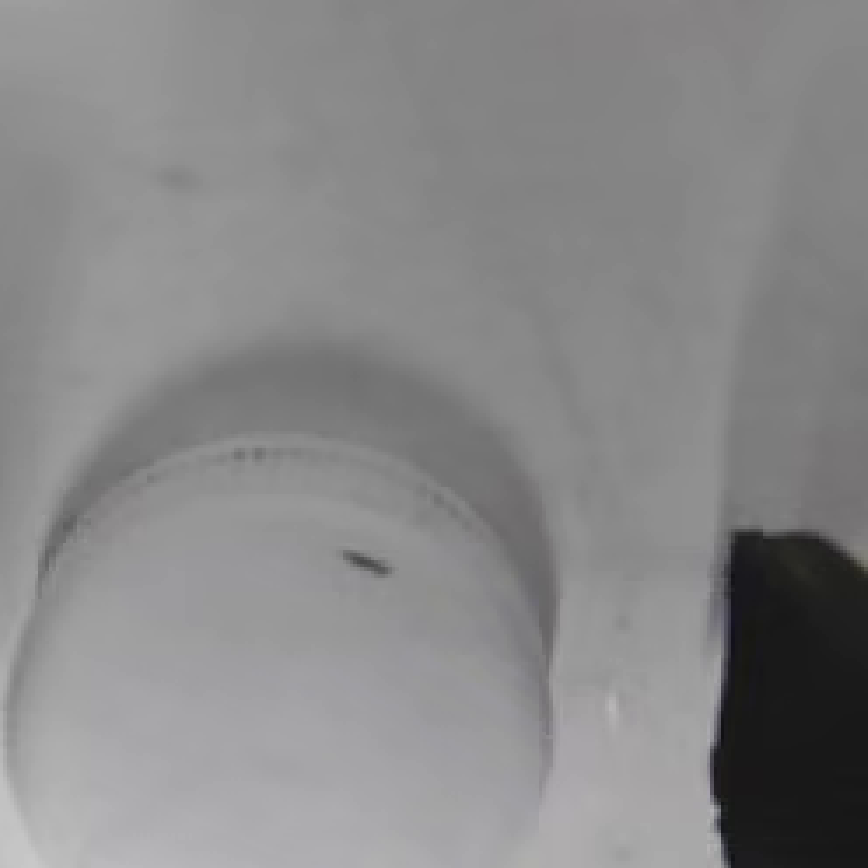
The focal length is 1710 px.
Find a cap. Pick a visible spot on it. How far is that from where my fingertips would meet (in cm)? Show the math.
Where the fingertips would meet: pixel (306, 671), depth ≈ 12.1 cm
Cap: pixel (285, 701), depth ≈ 12.4 cm
Ahead = object depth - fingertip depth = 12.4 - 12.1 = 0.3 cm
Right of the fingertips ≈ -0.2 cm
Down from the fingertips ≈ 0.3 cm
Total distance = sqrt(ahead^2 + right^2 + down^2) = sqrt(0.3^2 + (-0.2)^2 + 0.3^2) = 0.5 cm
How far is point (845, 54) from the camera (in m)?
0.106
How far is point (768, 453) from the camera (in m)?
0.115
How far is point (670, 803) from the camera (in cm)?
12.5
